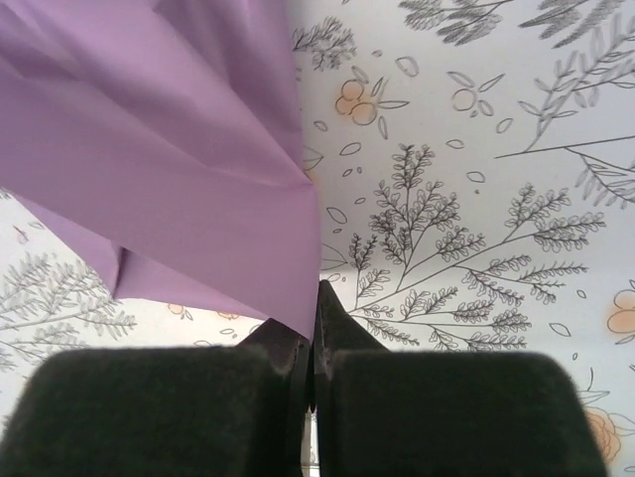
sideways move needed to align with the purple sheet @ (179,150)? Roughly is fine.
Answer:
Left: 6 cm.
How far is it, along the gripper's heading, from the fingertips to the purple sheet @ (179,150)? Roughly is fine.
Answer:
About 5 cm.
